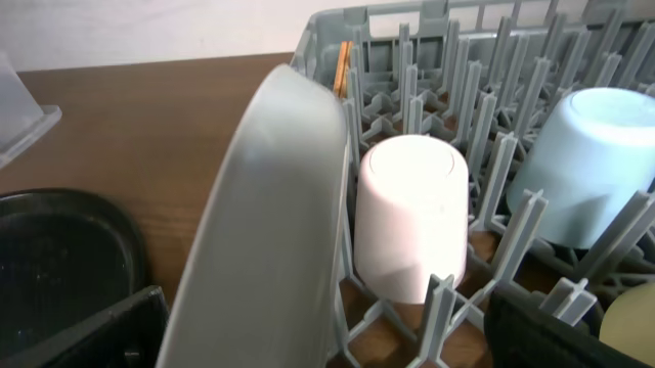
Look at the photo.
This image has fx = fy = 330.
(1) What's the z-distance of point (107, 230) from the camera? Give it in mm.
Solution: 326 millimeters
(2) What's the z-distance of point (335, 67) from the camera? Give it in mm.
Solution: 456 millimeters
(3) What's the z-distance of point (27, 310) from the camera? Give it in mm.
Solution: 273 millimeters
